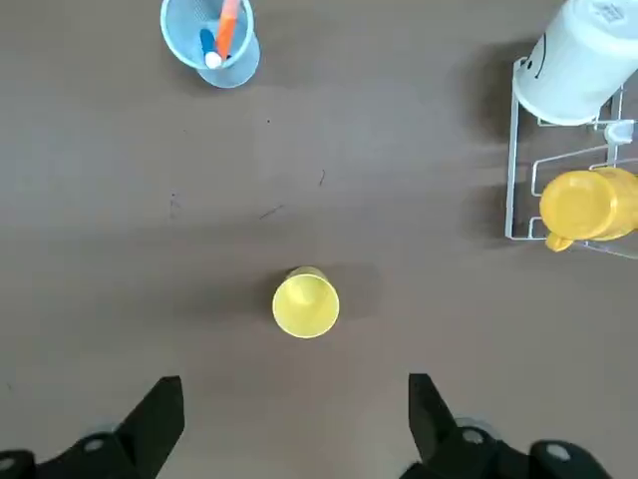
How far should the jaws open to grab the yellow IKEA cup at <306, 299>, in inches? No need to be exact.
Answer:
3 in
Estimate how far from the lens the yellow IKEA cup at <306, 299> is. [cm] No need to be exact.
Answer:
47 cm
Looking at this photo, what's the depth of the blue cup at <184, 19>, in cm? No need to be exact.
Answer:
40 cm
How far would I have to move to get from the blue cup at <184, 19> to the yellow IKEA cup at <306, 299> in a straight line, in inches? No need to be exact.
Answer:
13 in
